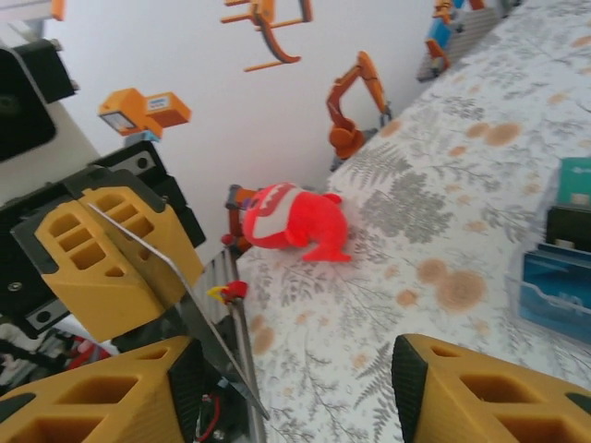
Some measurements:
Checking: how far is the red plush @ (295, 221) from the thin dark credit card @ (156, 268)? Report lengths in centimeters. Best guess: 40.0 cm.
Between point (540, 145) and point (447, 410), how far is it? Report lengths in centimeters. About 42.8 cm, straight-line.
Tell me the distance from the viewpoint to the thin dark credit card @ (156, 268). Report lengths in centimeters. Approximately 12.8 cm.
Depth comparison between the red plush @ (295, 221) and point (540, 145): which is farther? The red plush @ (295, 221) is more distant.
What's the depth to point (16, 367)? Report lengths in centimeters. Looks like 108.7 cm.
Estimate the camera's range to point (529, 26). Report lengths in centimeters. It's roughly 55.6 cm from the lens.
